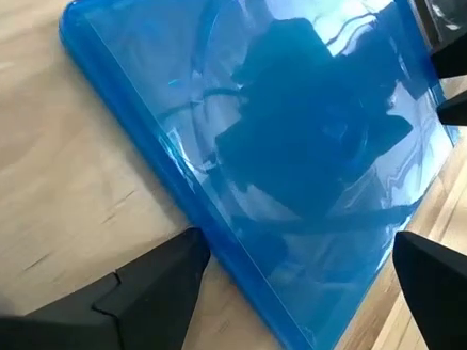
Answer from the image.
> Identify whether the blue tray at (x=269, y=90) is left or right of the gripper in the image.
Left.
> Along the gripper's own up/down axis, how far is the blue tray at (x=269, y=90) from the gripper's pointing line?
Up by 4.7 cm.
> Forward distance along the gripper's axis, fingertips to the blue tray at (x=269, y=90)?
2.6 cm.
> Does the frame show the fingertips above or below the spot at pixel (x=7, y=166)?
Below.
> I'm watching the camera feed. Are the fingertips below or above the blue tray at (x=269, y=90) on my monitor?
Below.
